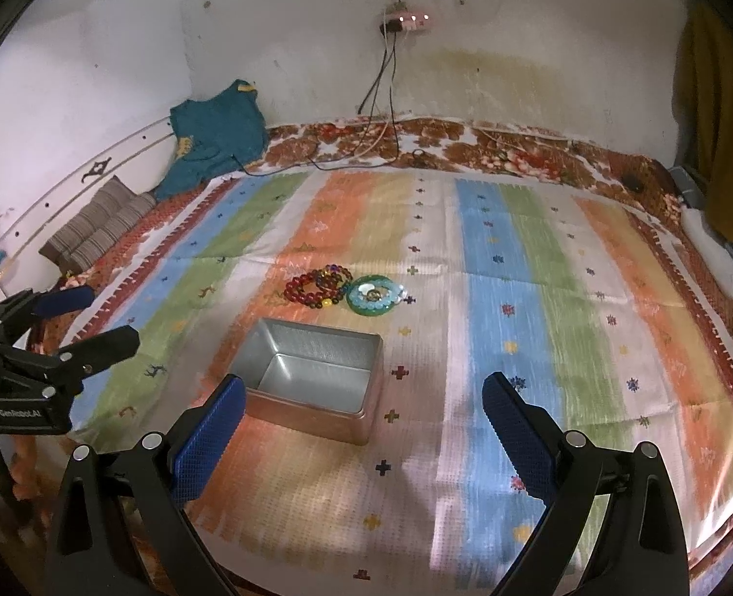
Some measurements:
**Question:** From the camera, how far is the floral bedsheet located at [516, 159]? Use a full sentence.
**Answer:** The estimated depth of the floral bedsheet located at [516, 159] from the camera is 751 mm.

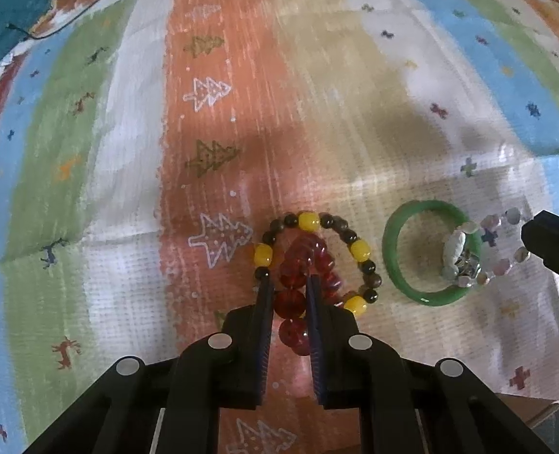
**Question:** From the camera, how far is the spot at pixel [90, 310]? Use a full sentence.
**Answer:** The estimated depth of the spot at pixel [90, 310] from the camera is 175 mm.

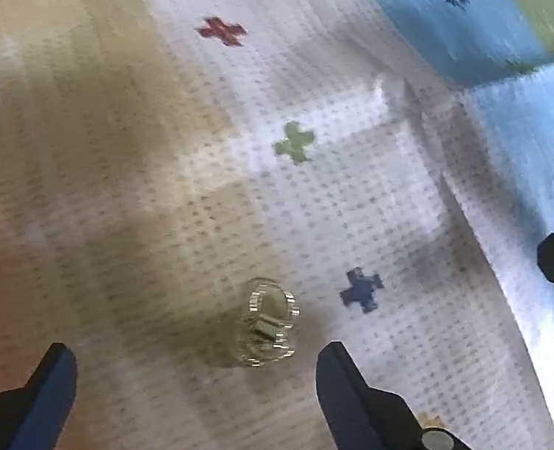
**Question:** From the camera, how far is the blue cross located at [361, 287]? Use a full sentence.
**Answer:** The estimated depth of the blue cross located at [361, 287] from the camera is 151 mm.

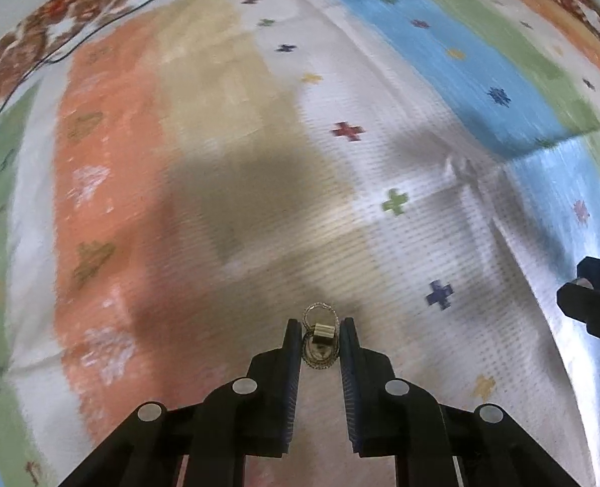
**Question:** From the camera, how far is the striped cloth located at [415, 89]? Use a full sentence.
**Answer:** The estimated depth of the striped cloth located at [415, 89] from the camera is 195 mm.

